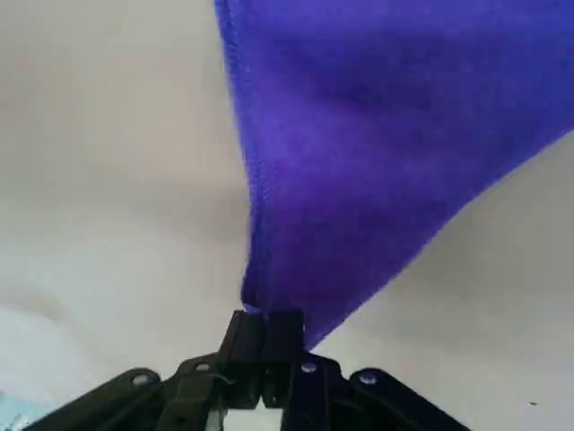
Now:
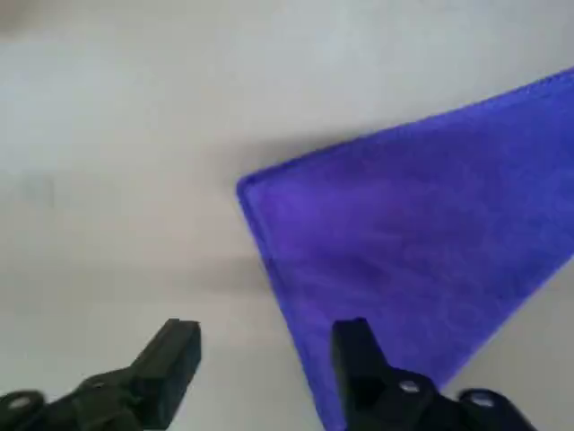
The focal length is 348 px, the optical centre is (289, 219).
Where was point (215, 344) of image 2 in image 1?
[172, 171]
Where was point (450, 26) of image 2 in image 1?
out of view
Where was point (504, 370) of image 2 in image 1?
[480, 239]
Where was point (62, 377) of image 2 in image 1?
[10, 191]
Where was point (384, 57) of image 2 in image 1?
out of view
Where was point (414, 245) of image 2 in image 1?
[421, 67]
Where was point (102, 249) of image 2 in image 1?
[36, 29]
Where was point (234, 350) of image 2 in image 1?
[192, 181]
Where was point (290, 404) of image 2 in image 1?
[246, 248]
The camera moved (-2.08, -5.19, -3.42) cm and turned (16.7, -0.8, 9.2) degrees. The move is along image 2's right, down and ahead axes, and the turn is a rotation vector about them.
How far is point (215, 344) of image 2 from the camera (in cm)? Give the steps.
Same point in image 1: (172, 171)
Lens distortion: small
Without the rotation = (172, 171) rotated by (-16.7, 0.8, -9.2) degrees = (178, 292)
Parallax in y = 292 - 344 = -52 px
Pixels from centre = 292 - 219 = 73 px
Depth = (focal length × move down - pixels from centre × move ahead) / parallax = (348 × (-5.19) - 73 × (-3.42)) / (-52) = (-1806.12 - (-249.66)) / (-52) = -1556.46 / (-52) = 29.9 cm
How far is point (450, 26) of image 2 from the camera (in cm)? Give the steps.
Same point in image 1: out of view, so can't triangulate
Estimated depth ≈ 18.8 cm
